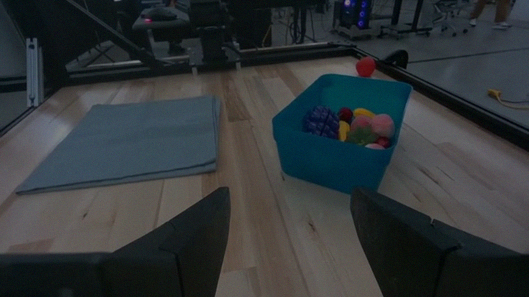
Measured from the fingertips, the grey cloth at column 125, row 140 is 36.0 centimetres away.
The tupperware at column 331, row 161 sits 16.9 centimetres from the gripper's fingertips.
